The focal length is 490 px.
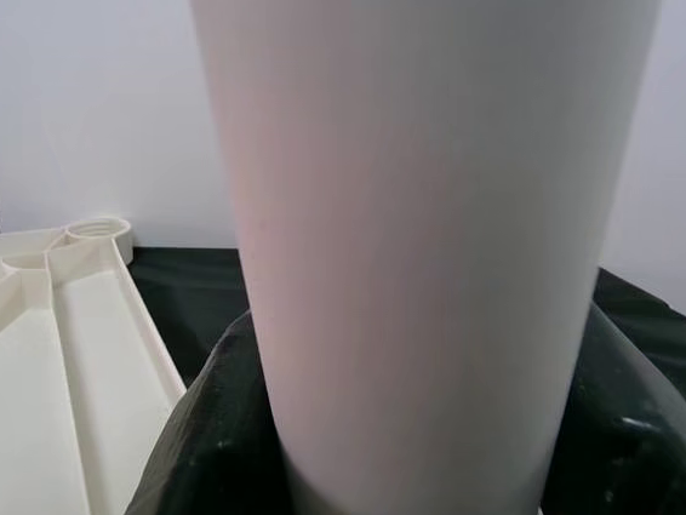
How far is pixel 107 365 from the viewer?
1.056ft

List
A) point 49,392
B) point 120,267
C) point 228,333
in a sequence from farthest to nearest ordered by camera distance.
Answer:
point 120,267
point 49,392
point 228,333

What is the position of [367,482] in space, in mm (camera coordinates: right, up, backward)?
(3, -25, -54)

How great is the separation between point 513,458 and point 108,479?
0.242 m

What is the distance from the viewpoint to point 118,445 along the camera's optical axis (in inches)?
10.28

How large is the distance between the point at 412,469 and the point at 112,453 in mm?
251

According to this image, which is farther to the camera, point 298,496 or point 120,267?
point 120,267

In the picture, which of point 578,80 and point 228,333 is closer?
point 578,80

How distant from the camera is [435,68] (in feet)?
0.145

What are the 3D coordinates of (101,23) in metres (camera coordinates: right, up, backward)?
(-0.206, 0.199, -0.419)

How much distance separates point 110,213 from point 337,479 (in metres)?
0.467

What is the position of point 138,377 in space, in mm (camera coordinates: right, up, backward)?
(-132, -77, -319)

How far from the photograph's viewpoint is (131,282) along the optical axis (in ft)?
1.347

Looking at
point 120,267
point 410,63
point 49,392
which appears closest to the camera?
point 410,63

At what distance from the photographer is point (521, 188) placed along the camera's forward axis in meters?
0.049

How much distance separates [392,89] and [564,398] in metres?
0.040

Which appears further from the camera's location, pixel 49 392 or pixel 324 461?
pixel 49 392

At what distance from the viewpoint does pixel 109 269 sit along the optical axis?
46.1 cm

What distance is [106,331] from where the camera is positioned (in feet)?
1.165

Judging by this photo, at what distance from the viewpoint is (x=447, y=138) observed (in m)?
0.047

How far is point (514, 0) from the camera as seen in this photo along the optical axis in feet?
0.136

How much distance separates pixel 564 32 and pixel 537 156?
0.037ft
